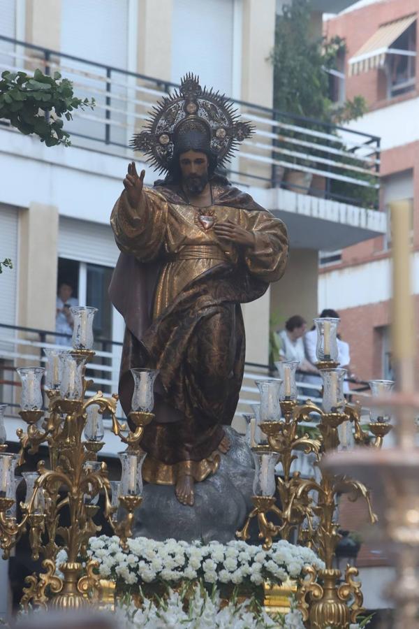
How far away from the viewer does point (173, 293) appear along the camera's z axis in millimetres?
16085

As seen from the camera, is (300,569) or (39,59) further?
(39,59)

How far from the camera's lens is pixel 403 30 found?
51891 millimetres

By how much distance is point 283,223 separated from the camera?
16.6m

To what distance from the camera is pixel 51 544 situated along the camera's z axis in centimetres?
1524

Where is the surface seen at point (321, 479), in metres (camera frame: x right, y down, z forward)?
(0.61, 0.90, 14.22)

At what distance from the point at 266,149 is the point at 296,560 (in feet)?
71.9

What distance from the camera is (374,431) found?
558 inches

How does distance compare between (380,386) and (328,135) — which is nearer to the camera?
(380,386)

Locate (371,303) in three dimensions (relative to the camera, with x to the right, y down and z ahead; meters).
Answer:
(3.20, -0.21, 51.61)

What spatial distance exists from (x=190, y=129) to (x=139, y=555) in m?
3.08

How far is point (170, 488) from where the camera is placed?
15.8m

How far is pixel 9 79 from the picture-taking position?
17.2 meters

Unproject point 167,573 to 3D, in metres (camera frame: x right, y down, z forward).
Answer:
(-0.23, 1.42, 14.33)

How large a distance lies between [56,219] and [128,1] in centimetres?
396

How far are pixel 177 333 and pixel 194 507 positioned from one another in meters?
1.08

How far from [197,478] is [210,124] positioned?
226 cm

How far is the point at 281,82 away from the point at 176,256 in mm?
22374

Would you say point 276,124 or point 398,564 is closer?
point 398,564

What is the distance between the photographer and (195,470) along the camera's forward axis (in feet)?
52.3

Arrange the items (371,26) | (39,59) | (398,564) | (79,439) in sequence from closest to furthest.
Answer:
(398,564), (79,439), (39,59), (371,26)

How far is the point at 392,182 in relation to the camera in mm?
50941

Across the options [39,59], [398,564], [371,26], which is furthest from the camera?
[371,26]
